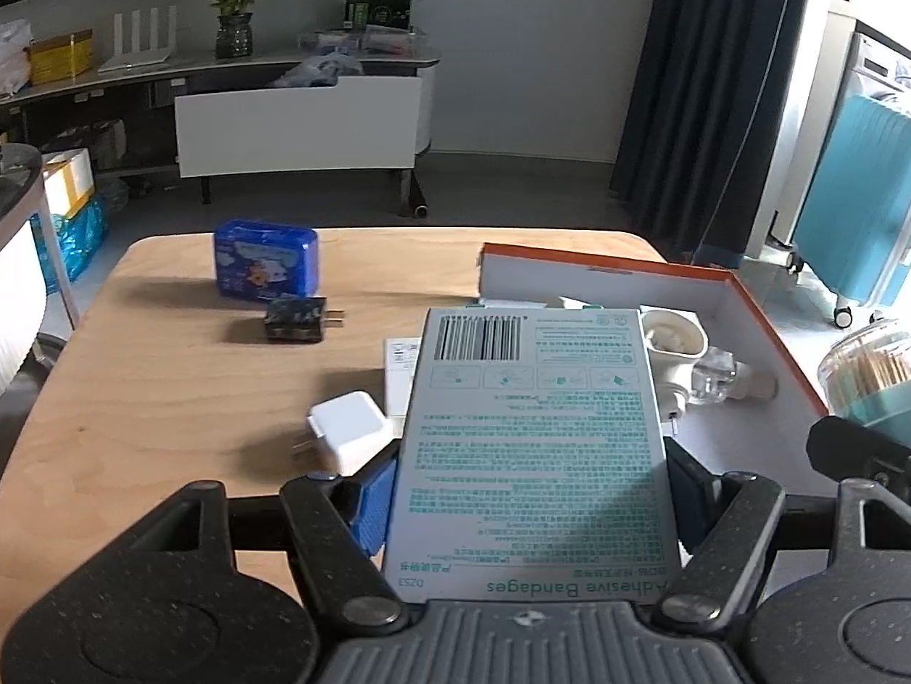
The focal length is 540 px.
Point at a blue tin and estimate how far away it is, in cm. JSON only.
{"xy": [266, 260], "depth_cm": 38.8}
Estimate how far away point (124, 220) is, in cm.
121.6
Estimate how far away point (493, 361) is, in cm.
15.4
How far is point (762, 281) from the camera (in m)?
1.523
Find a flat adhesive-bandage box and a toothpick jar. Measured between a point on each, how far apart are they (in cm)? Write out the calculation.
Flat adhesive-bandage box: pixel (536, 447), depth ≈ 13.3 cm
Toothpick jar: pixel (891, 382), depth ≈ 14.0 cm
Gap across the image ≈ 11.0 cm
Depth gap = 14.0 − 13.3 = 0.7 cm
Straight-line distance = √(gap across the image² + depth gap²) = √(11.0² + 0.7²) = 11.0 cm
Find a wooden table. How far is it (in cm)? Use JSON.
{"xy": [174, 382], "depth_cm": 31.7}
